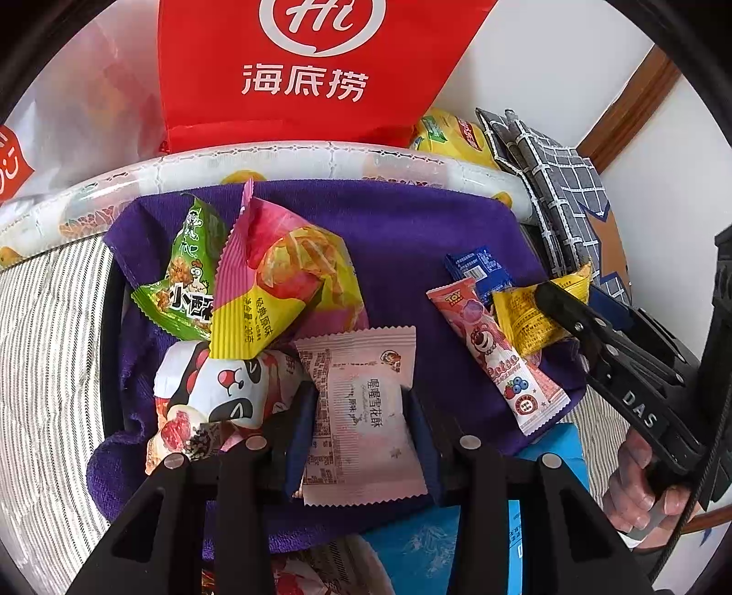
Quick check: how far is the blue pack at 412,549 from the pale pink packet at 366,440, in mm? Leave out the unit.
=> 55
Which is further off, the blue packet at 478,269 or the green packet at 188,274?
=> blue packet
Which sits further from the lens, the blue pack at 412,549 or the pink bear stick at 499,362?
=> pink bear stick
Say whether point 121,368 is located less than 50 mm from the camera that shot this. (yes/no)
=> no
the depth at the pink-yellow crisp packet at 284,283, in mm? Leave out the unit.
=> 109
When you look at this photo, can you tell me which of the two, the purple cloth-lined tray at 412,219 or the pale pink packet at 366,440, is positioned farther away from the camera that took it?
=> purple cloth-lined tray
